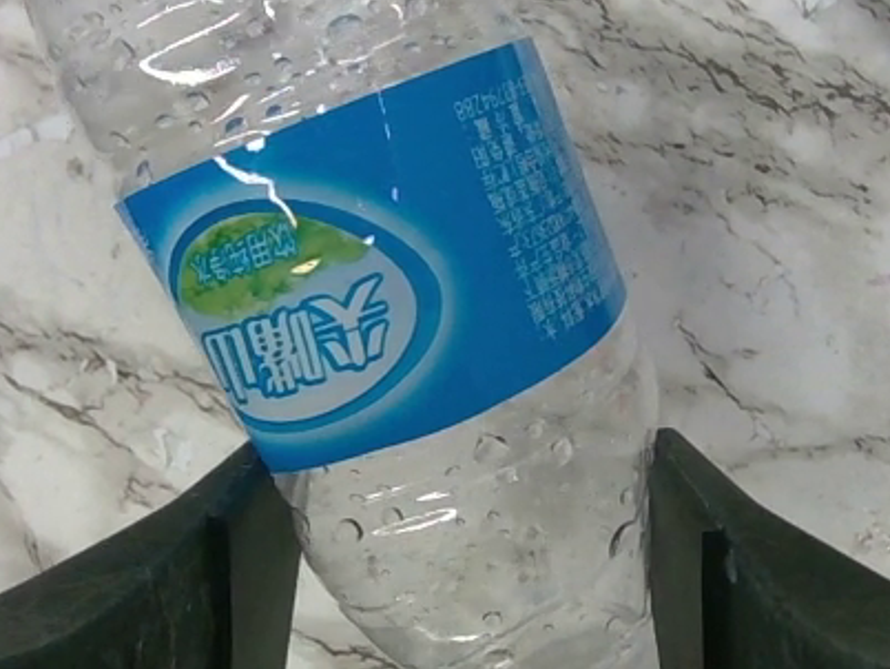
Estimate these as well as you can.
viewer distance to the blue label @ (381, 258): 10.8 centimeters
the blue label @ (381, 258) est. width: 5.2 centimeters
